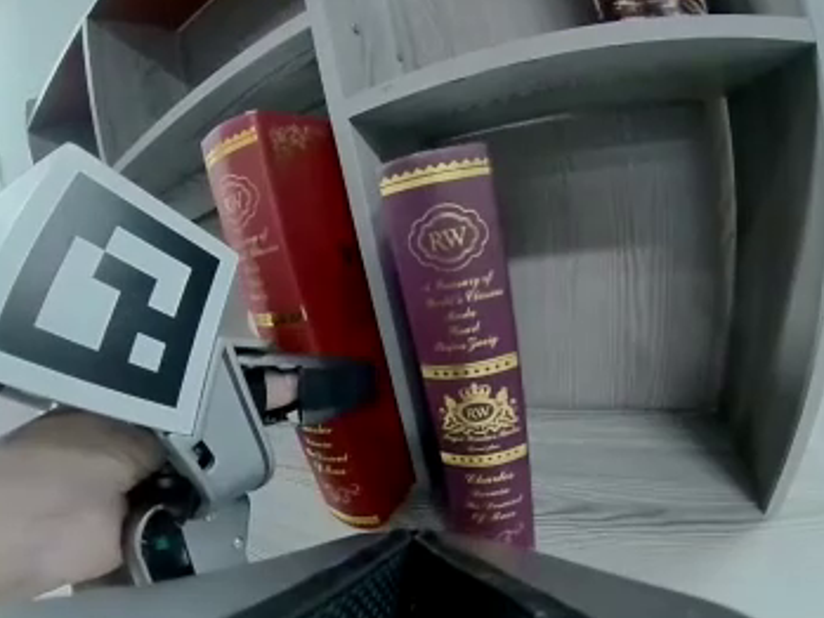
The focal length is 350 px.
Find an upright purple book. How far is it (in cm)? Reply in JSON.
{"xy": [461, 340], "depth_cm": 14.0}
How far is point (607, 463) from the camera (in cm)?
25.6
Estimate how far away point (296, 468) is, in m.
0.329
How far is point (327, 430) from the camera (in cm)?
21.1
